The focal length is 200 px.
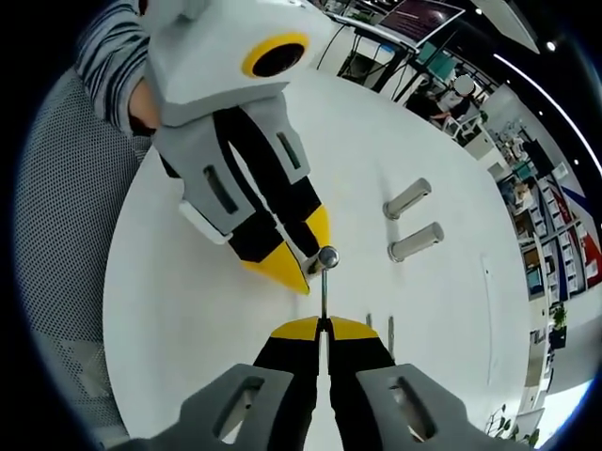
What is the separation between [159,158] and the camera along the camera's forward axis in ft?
0.52

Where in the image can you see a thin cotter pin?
[324, 293]

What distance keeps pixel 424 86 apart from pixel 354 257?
2587 mm

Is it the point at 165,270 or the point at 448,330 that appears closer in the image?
the point at 165,270

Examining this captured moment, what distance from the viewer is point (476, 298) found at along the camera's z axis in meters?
0.25

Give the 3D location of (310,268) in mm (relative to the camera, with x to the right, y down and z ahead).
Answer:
(-1, 25, 129)

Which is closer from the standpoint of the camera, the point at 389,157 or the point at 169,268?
the point at 169,268

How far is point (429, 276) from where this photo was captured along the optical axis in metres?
0.22

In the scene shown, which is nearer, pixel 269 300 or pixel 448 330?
pixel 269 300

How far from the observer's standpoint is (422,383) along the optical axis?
0.141 ft

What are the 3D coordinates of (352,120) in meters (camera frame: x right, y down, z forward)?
(0.067, -0.188, 0.302)

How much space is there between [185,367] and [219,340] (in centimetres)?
4.0

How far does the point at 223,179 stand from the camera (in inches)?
3.44

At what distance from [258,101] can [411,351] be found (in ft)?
0.86

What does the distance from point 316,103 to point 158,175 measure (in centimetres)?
26.4

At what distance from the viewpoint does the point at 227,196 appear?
0.297 feet

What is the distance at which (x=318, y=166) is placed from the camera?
0.740 feet

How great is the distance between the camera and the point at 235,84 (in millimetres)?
60
